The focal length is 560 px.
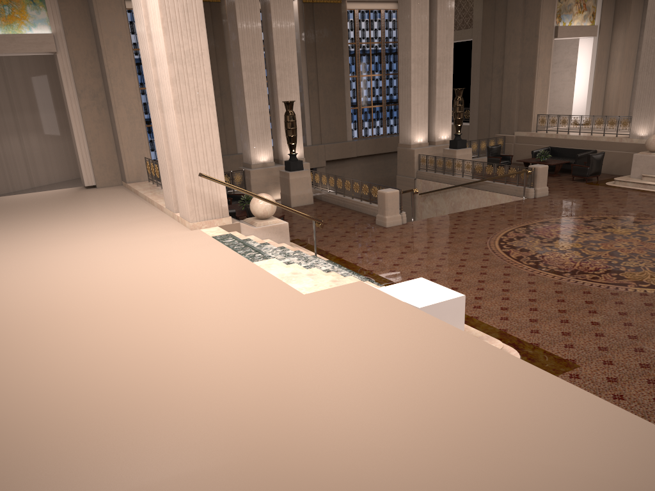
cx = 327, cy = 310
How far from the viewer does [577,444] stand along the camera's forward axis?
360 centimetres

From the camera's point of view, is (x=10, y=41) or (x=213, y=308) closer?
(x=213, y=308)

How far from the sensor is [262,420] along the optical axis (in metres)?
4.06

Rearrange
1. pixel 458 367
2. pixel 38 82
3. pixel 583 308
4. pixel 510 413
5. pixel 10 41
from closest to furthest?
1. pixel 510 413
2. pixel 458 367
3. pixel 583 308
4. pixel 10 41
5. pixel 38 82

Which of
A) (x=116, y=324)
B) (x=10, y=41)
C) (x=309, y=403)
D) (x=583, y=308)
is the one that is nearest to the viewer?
(x=309, y=403)

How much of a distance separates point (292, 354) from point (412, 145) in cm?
1556

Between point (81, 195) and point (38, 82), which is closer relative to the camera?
point (81, 195)

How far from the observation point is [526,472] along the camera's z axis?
3.37 m

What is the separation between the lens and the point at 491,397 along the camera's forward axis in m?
4.17

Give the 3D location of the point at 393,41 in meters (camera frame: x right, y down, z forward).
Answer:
(3.01, -12.22, 25.66)

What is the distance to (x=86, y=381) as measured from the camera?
4.77 metres

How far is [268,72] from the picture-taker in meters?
16.5

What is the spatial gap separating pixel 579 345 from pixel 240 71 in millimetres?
12589

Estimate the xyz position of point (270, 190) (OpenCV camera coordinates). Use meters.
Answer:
(-1.70, -3.55, 16.76)

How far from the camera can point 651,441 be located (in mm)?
3578

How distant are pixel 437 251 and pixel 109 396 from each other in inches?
309

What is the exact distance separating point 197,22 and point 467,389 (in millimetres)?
7428

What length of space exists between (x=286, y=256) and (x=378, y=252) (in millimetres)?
2928

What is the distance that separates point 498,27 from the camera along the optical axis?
20.8 meters

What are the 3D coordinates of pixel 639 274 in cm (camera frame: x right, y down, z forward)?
(511, -58, 922)

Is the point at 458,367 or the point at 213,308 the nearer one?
the point at 458,367

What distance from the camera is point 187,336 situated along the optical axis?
217 inches

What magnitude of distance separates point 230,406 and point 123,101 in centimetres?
1193
